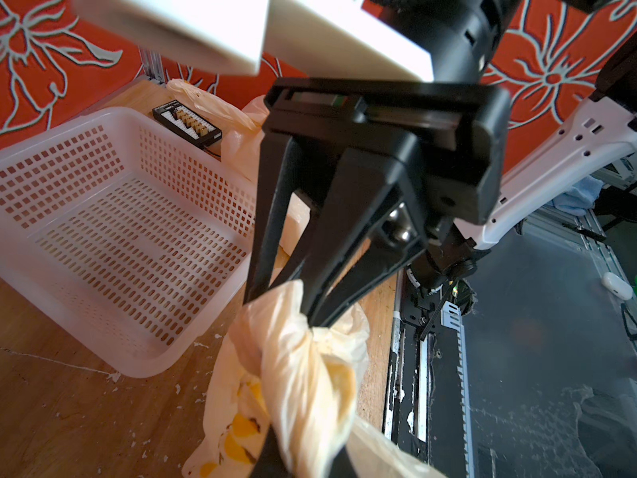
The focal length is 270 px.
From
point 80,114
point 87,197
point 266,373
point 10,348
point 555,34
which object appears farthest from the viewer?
point 80,114

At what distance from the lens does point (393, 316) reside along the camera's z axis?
0.471m

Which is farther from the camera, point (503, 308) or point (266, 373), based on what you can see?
point (503, 308)

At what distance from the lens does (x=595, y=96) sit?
287mm

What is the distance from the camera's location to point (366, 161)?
95 mm

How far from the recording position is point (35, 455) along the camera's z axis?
26.8 centimetres

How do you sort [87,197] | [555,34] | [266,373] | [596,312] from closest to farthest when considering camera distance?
[266,373] → [87,197] → [555,34] → [596,312]

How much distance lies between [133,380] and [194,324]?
132mm

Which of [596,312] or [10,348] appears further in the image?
[596,312]

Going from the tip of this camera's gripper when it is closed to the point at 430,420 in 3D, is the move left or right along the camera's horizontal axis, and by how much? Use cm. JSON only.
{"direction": "right", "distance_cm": 16.3}

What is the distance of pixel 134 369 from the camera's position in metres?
0.246

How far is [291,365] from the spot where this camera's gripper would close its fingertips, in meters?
0.022

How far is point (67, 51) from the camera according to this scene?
0.487 m

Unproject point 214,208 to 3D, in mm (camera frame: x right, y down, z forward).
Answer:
(-180, -50, 451)

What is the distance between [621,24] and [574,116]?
0.332m

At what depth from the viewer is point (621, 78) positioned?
26.6 centimetres

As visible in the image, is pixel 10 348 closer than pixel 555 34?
Yes

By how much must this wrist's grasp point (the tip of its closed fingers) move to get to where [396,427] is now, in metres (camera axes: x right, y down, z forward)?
(0.111, 0.194, 0.286)

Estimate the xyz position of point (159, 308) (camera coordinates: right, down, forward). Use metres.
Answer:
(-0.226, 0.092, 0.369)

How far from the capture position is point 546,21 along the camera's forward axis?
46.5 centimetres

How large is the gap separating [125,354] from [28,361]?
172 mm

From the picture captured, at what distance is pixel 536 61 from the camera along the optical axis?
0.506 meters

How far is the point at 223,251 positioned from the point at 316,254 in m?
0.378

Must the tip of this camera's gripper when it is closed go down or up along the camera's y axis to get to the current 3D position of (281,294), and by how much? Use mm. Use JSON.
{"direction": "up", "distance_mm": 30}

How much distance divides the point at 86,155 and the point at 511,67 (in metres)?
0.761

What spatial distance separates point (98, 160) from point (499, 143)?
0.540 m

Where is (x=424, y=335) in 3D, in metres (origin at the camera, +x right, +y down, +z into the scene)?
(0.175, 0.149, 0.463)
